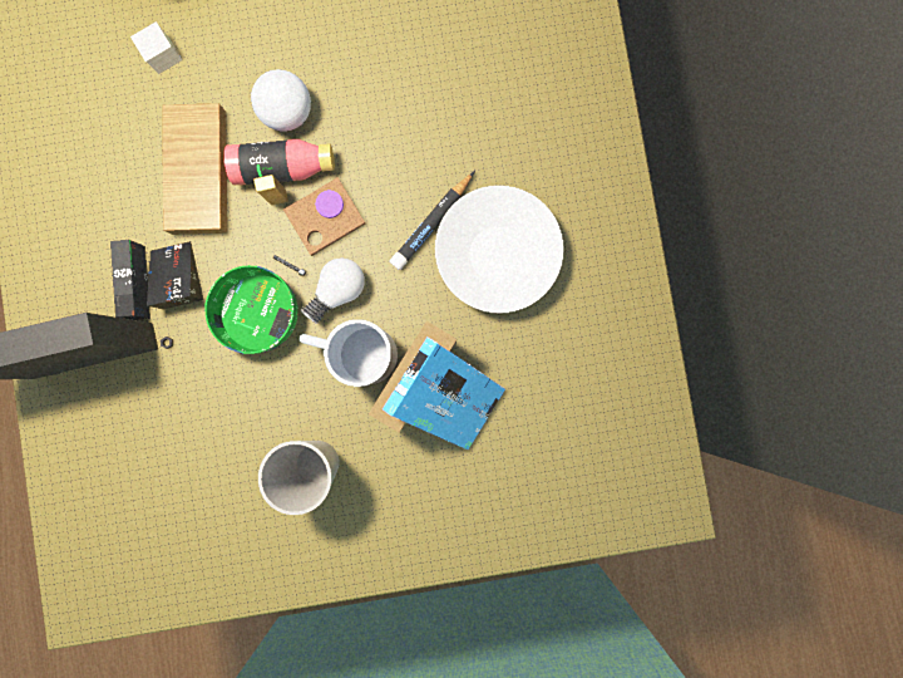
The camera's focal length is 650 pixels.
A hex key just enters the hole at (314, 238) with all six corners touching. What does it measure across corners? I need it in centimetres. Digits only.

1.8

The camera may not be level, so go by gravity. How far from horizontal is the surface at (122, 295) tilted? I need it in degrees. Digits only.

0

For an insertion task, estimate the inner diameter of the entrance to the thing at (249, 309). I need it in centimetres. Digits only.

9.7

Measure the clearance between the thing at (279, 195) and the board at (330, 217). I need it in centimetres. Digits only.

0.8

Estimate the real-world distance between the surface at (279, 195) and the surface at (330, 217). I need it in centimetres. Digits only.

6.3

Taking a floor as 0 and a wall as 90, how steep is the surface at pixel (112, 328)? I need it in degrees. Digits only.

90

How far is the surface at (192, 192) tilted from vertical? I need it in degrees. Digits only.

90

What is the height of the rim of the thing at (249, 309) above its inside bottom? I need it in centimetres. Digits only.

3.8

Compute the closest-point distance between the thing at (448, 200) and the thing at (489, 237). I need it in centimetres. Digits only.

2.1

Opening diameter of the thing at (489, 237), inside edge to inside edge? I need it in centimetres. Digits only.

14.4

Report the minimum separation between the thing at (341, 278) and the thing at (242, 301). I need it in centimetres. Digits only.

0.6

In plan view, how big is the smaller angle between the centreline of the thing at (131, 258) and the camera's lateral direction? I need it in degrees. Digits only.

85

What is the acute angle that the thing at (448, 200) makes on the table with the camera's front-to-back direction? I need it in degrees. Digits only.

40

